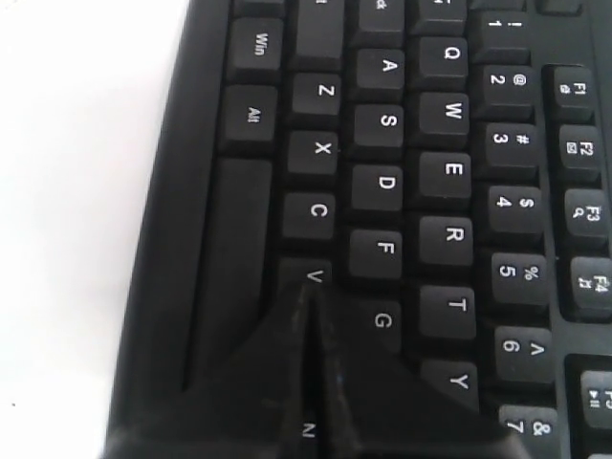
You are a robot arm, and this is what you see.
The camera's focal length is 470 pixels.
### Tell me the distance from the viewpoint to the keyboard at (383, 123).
14.0 centimetres

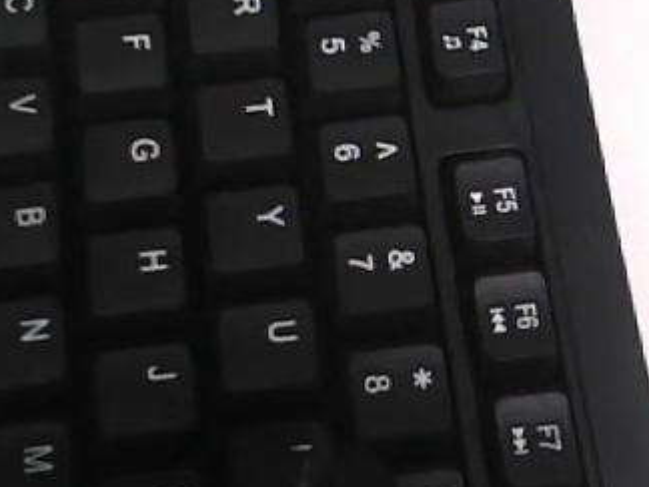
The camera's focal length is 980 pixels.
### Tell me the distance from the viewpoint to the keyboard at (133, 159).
16.1 centimetres

